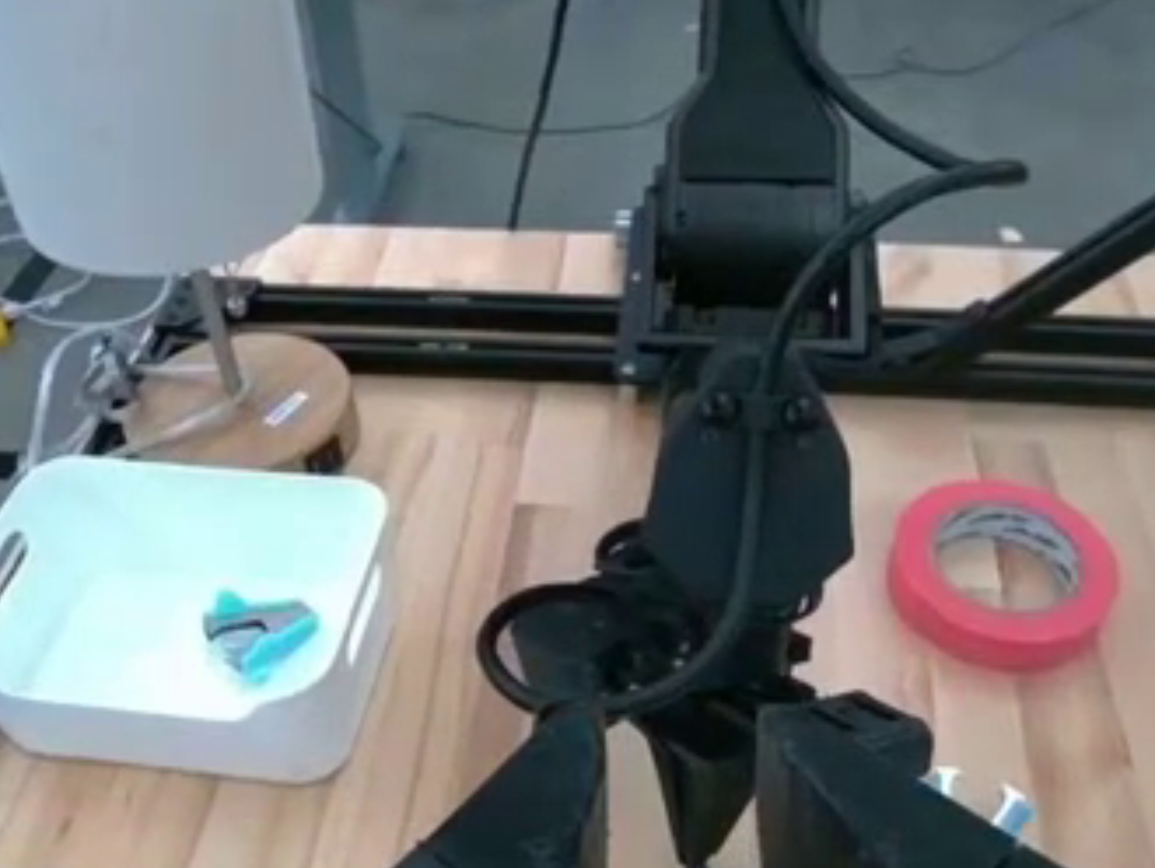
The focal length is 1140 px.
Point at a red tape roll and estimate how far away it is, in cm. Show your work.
Location: (1013, 516)
Endpoints: (892, 547), (1109, 602)
Span in the image = sqrt((1109 - 892)**2 + (602 - 547)**2) = 224 px
Physical span ~ 11.4 cm
Distance from the camera = focal length * physical span / span in the image = 1140 * 11.4 / 224 = 58.0 cm
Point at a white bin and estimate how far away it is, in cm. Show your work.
Location: (120, 540)
Endpoints: (141, 759), (173, 467)
Span in the image = sqrt((173 - 141)**2 + (759 - 467)**2) = 294 px
Physical span ~ 15.2 cm
Distance from the camera = focal length * physical span / span in the image = 1140 * 15.2 / 294 = 58.9 cm
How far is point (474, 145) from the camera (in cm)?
274.0
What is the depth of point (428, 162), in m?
2.674
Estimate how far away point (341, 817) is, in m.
0.537
